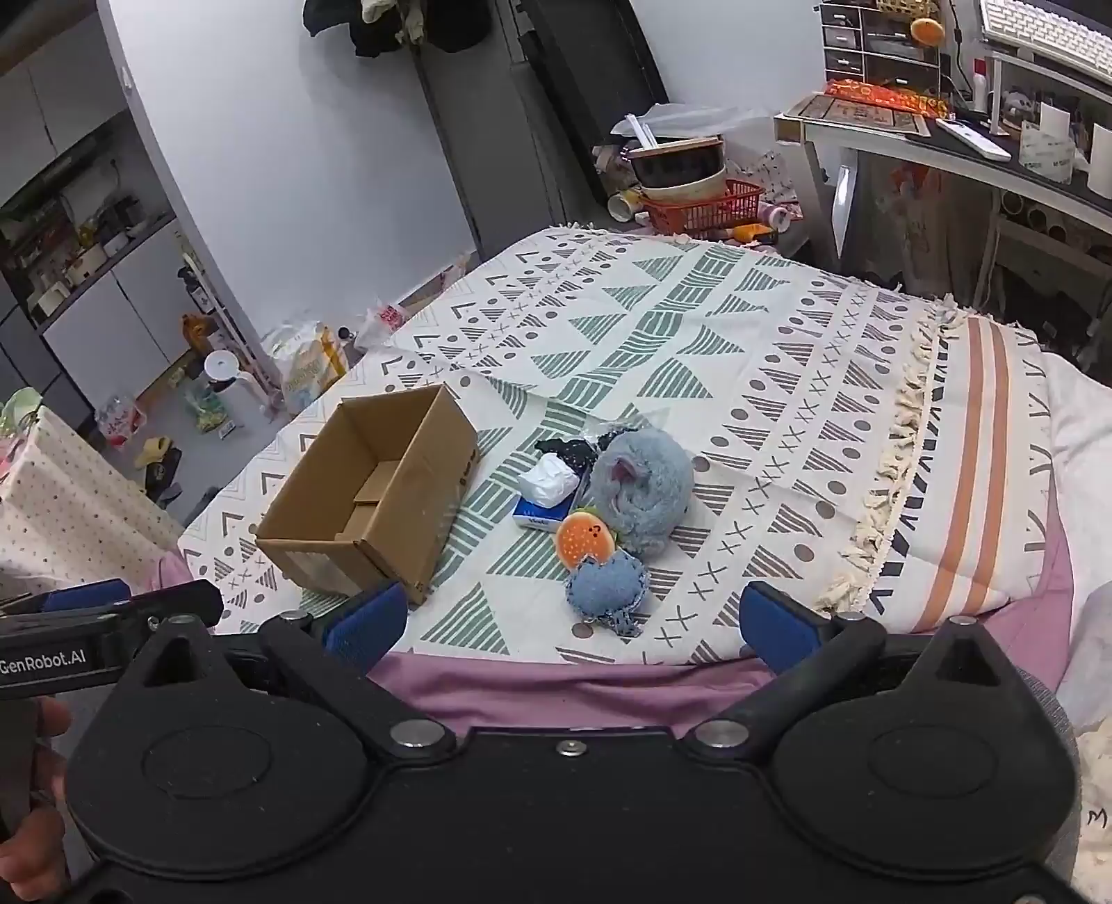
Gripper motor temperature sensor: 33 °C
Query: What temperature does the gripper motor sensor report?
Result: 33 °C
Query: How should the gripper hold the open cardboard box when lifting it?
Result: Gently by one side wall, without crushing it
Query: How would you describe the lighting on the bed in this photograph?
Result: The bed is lit fairly evenly, with no harsh shadows.
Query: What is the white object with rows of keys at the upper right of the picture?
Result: A computer keyboard
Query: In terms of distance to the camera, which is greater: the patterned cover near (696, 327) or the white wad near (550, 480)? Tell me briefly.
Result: The patterned cover, I'd say.
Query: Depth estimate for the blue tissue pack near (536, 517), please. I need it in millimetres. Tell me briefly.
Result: Roughly 449 mm from the viewpoint.
